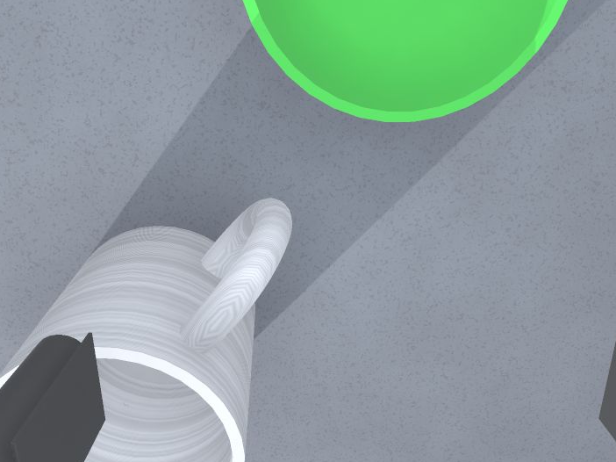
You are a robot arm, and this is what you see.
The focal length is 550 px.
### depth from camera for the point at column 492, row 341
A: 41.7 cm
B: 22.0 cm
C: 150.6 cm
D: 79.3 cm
B

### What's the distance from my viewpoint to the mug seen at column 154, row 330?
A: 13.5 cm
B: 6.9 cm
A

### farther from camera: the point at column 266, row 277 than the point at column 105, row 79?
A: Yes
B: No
B

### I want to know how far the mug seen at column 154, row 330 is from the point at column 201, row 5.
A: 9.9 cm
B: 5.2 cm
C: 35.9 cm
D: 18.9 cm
A

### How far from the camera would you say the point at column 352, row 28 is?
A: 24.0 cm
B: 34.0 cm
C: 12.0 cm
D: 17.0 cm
D

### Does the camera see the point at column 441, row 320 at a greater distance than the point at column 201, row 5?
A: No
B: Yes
B

